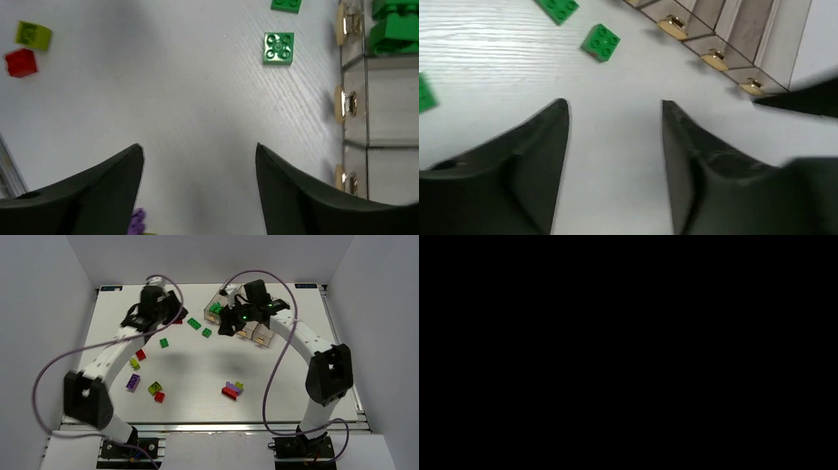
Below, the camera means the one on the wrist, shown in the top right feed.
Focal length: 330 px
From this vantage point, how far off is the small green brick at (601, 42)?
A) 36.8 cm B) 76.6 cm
A
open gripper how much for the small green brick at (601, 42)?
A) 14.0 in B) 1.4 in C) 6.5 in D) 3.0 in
B
